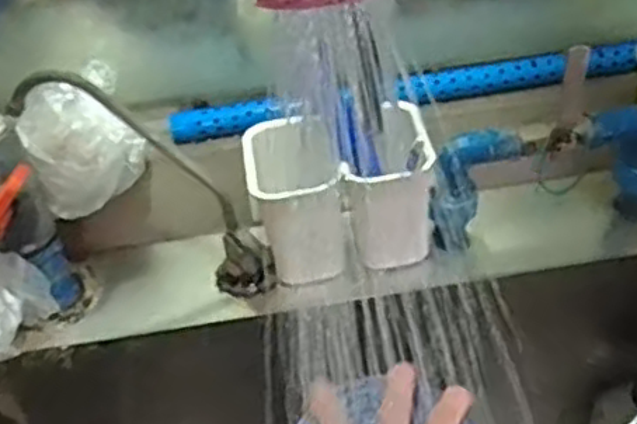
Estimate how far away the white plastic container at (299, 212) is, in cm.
66.7
